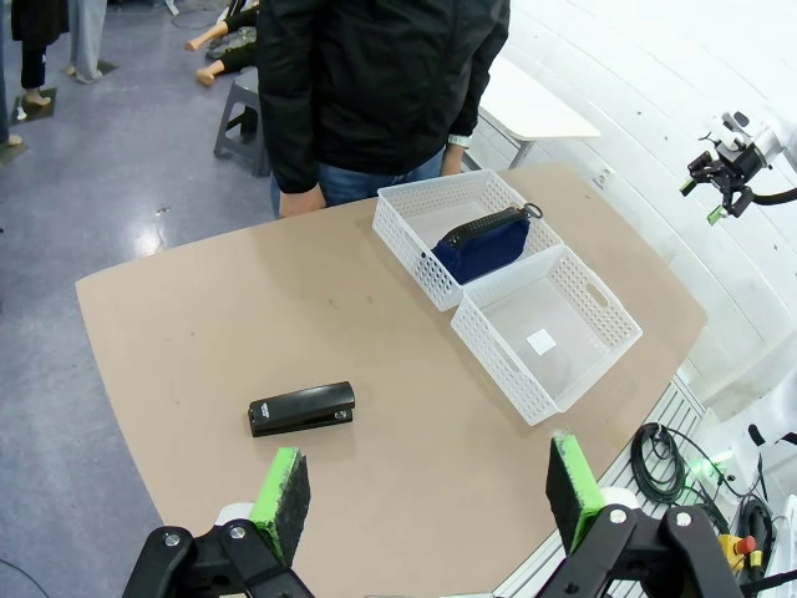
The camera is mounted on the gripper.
- closest to cam between the dark navy pouch near (x=486, y=243) and the black stapler near (x=301, y=406)?
- the black stapler
- Give an estimate of the overall length of the black stapler near (x=301, y=406). Answer in cm. Round it.
- 12 cm
